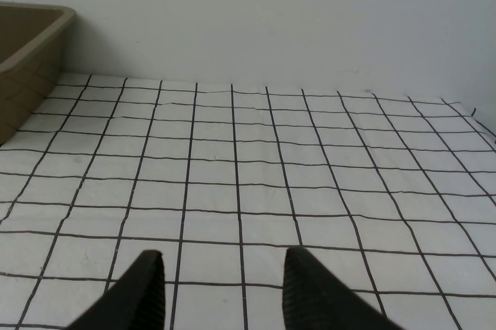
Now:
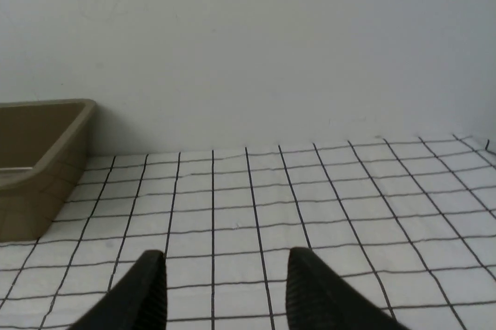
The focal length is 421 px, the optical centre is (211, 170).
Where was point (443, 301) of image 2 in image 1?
[416, 250]
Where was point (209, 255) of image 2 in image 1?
[182, 182]
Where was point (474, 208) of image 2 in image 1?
[454, 169]
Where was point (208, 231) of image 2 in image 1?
[184, 159]
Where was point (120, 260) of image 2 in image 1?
[88, 176]
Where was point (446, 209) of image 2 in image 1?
[427, 166]
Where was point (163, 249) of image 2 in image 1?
[135, 171]
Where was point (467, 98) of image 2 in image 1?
[463, 62]
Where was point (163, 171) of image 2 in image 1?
[141, 96]
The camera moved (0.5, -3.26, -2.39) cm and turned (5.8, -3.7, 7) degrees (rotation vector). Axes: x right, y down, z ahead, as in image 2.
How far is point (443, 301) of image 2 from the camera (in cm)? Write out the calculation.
Same point in image 1: (416, 250)
Lens distortion: small
With the camera's turn undone = (416, 250) rotated by (-5.8, 3.7, -7) degrees = (467, 270)
Parallax in y = 270 − 301 = -31 px
Pixels from centre = 270 − 170 = 100 px
Depth = (focal length × move down − pixels from centre × move ahead) ÷ parallax = (421 × (-3.26) − 100 × (-2.39)) ÷ (-31) = (-1372.46 − (-239)) ÷ (-31) = -1133.46 ÷ (-31) = 36.6 cm
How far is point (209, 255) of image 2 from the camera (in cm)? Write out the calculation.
Same point in image 1: (182, 182)
Lens distortion: small
With the camera's turn undone = (182, 182) rotated by (-5.8, 3.7, -7) degrees = (213, 227)
Parallax in y = 227 − 255 = -28 px
Pixels from centre = 227 − 170 = 57 px
Depth = (focal length × move down − pixels from centre × move ahead) ÷ parallax = (421 × (-3.26) − 57 × (-2.39)) ÷ (-28) = (-1372.46 − (-136.23)) ÷ (-28) = -1236.23 ÷ (-28) = 44.2 cm
